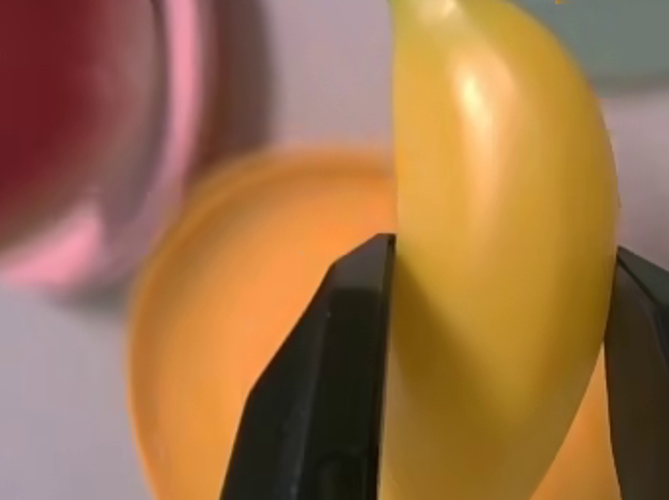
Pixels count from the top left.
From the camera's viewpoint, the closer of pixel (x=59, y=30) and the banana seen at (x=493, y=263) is the banana seen at (x=493, y=263).
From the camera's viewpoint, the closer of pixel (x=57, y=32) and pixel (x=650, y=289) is pixel (x=650, y=289).
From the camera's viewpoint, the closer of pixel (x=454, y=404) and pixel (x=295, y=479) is pixel (x=295, y=479).
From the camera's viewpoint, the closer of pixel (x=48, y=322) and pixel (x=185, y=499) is pixel (x=185, y=499).
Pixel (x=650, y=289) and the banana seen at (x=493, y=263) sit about 2 cm from each other.
